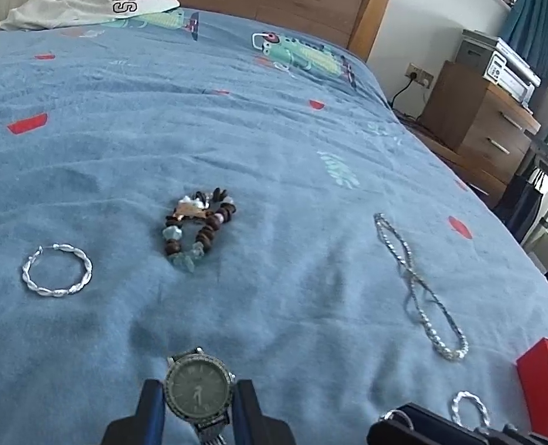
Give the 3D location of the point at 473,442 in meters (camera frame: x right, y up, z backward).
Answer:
(0.099, -0.091, -0.125)

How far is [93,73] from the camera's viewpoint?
18.18 inches

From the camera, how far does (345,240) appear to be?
0.963 ft

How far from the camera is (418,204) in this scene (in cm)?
46.3

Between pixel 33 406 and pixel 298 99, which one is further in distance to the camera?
pixel 298 99

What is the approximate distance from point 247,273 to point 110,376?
0.10m

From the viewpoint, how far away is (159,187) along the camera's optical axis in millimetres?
257

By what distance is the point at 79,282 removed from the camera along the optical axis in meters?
0.17

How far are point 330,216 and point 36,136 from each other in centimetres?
27.1

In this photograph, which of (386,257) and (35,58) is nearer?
(386,257)

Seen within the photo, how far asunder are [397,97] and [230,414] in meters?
1.99

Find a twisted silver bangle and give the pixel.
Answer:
[56, 273]

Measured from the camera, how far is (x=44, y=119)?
299 mm

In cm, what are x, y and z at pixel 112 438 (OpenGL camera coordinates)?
(-4.0, -5.4, -7.3)

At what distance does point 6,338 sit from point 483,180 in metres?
2.00

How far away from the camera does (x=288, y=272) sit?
23.1 cm

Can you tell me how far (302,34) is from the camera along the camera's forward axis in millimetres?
1326

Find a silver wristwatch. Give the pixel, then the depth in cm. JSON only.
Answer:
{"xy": [198, 392], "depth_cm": 10.5}

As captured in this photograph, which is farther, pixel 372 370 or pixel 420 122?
pixel 420 122
